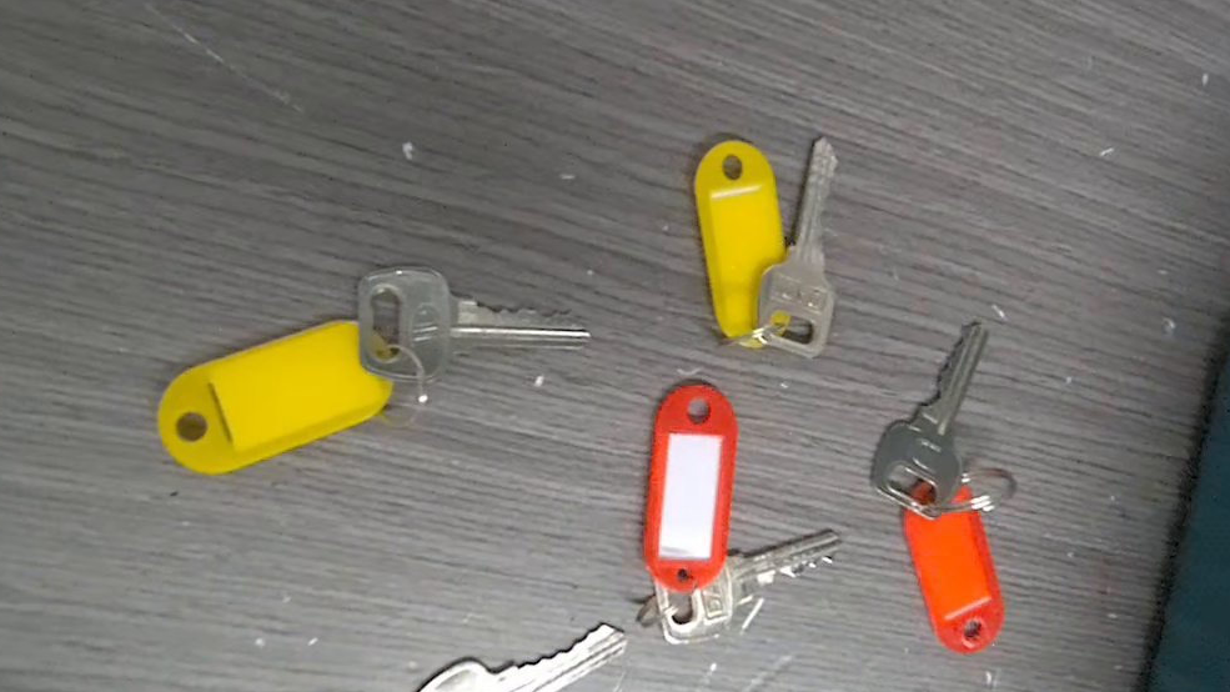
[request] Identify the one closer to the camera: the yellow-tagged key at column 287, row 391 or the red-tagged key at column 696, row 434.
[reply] The yellow-tagged key.
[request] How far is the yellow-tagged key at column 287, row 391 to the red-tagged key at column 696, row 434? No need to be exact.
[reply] Roughly 0.10 meters.
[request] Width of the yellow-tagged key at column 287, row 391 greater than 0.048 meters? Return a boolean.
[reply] False
